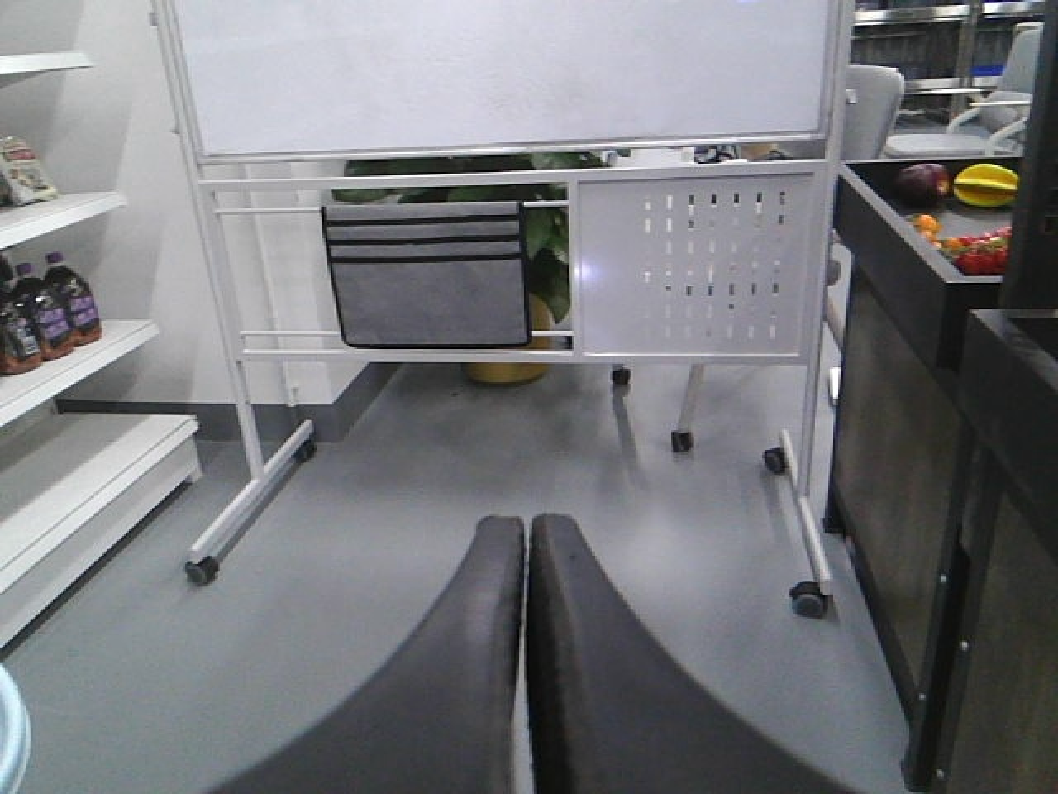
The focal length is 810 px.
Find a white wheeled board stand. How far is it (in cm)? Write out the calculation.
Location: (700, 260)
Edges: (215, 306), (822, 306)
Apparent span = 822 - 215 = 607 px
Real span: about 120.8 cm
Distance from the camera = focal length * real span / apparent span = 810 * 120.8 / 607 = 161.2 cm
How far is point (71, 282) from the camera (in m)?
1.76
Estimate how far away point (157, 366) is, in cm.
222.8
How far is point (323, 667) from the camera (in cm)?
144.1
